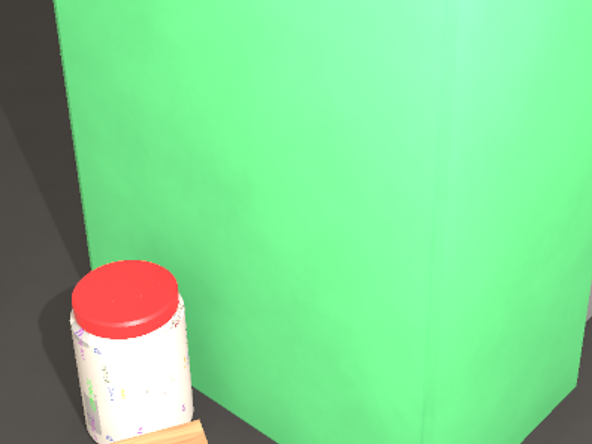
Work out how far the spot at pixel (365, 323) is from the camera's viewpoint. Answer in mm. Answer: about 755 mm
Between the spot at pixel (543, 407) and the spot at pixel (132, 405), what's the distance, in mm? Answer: about 308 mm
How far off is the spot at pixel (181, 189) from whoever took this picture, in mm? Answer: about 834 mm
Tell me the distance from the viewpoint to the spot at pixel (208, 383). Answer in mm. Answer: about 931 mm
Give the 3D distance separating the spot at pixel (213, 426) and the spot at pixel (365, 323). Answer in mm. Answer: about 212 mm
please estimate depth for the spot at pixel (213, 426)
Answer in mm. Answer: about 915 mm
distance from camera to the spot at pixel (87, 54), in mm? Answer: about 840 mm
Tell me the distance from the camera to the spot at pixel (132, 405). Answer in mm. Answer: about 860 mm
